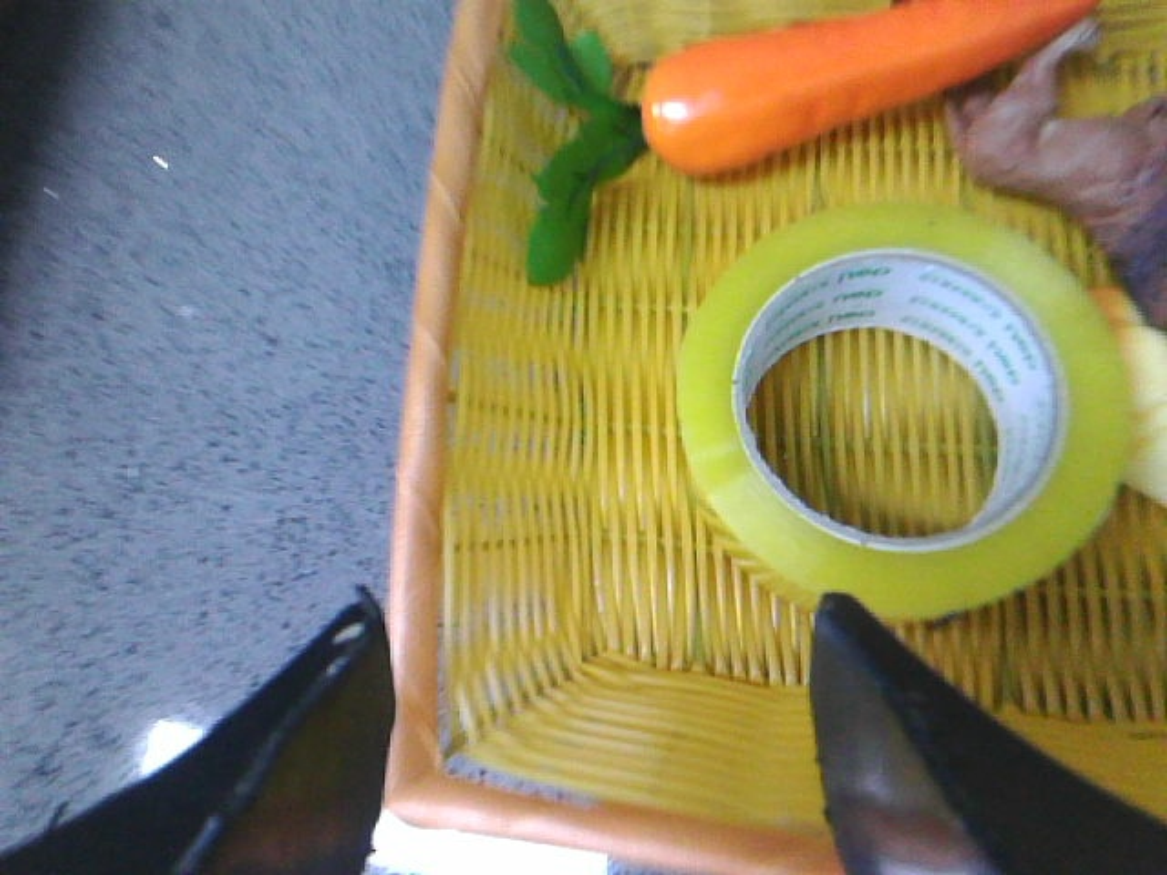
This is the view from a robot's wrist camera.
What width must the gripper clear to close on the tape at (938, 274)? Round it.
Probably around 4in.

